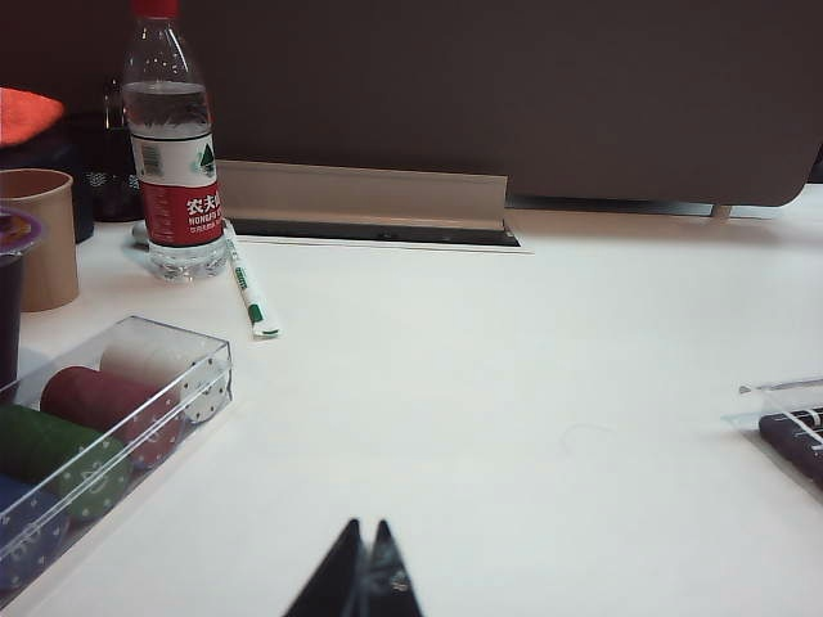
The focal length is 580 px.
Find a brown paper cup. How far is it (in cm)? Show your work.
Location: (41, 283)
Endpoints: (34, 168), (43, 310)
Apparent size = sqrt((43 - 34)^2 + (310 - 168)^2) = 142 px
Actual size: about 11.3 cm
Distance = focal length * actual size / apparent size = 580 * 11.3 / 142 = 46.2 cm
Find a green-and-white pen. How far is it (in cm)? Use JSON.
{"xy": [266, 327], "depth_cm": 44.9}
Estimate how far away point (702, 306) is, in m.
0.55
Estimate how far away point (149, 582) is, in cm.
25.7
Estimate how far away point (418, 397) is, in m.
0.39
